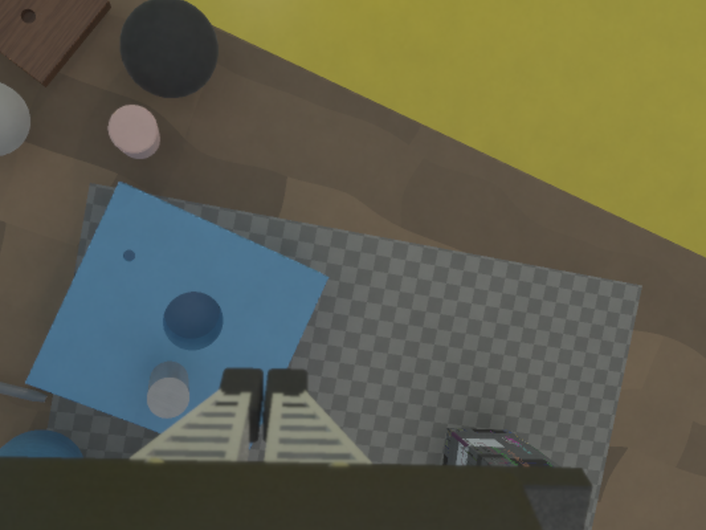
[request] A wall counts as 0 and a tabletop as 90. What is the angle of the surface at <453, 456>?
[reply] 0°
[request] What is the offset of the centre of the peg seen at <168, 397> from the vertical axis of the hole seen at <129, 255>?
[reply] 3.1 inches
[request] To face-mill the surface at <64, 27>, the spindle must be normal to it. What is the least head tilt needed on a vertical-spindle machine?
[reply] 0°
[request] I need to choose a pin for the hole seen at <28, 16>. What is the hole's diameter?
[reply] 0.3 inches
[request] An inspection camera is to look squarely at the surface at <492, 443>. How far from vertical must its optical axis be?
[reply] 90°
